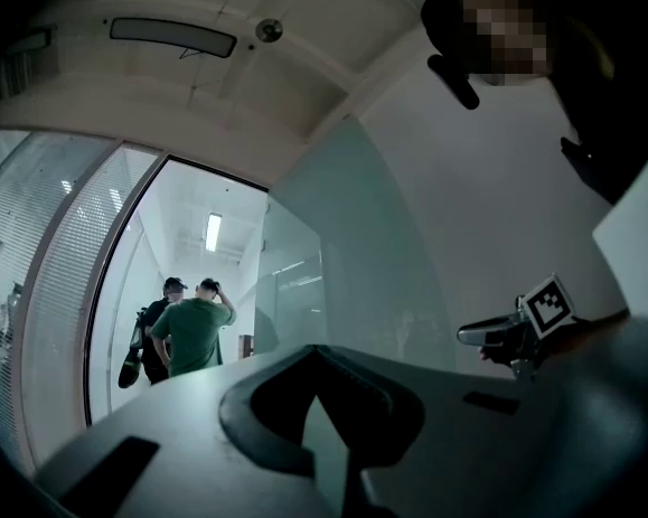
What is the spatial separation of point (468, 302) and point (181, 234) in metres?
4.896

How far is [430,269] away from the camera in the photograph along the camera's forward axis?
0.398 m

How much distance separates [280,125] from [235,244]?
10.260ft

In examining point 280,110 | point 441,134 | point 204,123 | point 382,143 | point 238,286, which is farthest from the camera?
point 238,286

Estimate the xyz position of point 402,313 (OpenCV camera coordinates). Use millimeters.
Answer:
(207, 144, 410)

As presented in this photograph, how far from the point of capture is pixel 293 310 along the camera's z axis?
69.6 centimetres

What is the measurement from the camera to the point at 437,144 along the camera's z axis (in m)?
0.542

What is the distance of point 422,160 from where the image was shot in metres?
0.585

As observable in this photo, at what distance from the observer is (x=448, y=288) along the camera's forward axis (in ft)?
1.396

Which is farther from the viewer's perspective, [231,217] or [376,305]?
[231,217]

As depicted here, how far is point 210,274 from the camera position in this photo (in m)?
3.907

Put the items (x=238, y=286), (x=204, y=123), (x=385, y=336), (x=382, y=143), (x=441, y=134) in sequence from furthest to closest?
(x=238, y=286) → (x=204, y=123) → (x=382, y=143) → (x=441, y=134) → (x=385, y=336)

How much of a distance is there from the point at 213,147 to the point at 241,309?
4093mm

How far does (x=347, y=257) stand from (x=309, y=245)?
227 mm

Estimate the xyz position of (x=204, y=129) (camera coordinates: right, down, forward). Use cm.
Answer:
(-110.4, -122.6, 114.0)

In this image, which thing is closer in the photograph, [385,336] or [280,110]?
[385,336]

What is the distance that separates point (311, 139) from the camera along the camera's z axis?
6.940 ft

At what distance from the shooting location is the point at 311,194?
85.5cm

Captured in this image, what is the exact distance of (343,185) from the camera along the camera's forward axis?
700mm

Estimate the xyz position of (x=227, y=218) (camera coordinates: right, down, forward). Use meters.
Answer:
(-2.097, -0.893, 3.330)

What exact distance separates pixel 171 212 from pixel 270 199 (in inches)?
115.07

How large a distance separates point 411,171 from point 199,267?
4794 mm
